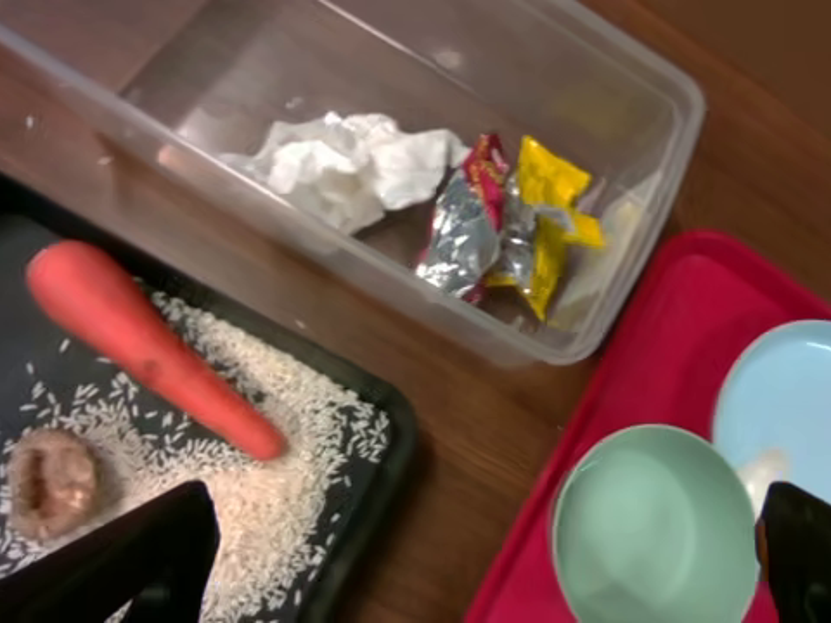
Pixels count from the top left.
**Question:** Pulling the black tray at (x=0, y=222) to centre it in the picture: is the leading edge its right or left side?
a: right
b: left
**Answer:** a

**Question:** Which side of the carrot do I nudge, right or left, so it ends up farther from the middle of the image?
a: right
b: left
**Answer:** a

